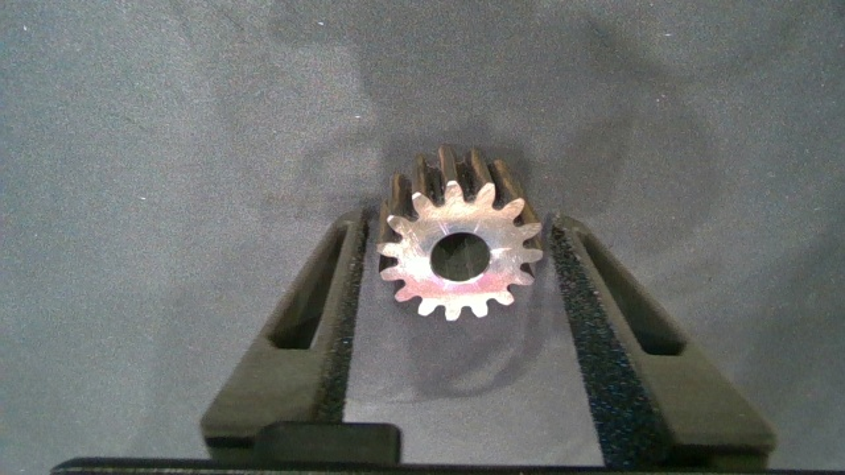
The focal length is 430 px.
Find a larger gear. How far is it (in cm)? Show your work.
Location: (491, 228)
Opposite edges: (380, 233), (539, 233)
Size in the image = 539 - 380 = 159 px
Physical size: about 3.8 cm
Depth = focal length * physical size / size in the image = 430 * 3.8 / 159 = 10.3 cm
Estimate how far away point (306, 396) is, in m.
0.07
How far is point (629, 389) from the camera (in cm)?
7.5
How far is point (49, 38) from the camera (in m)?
0.10
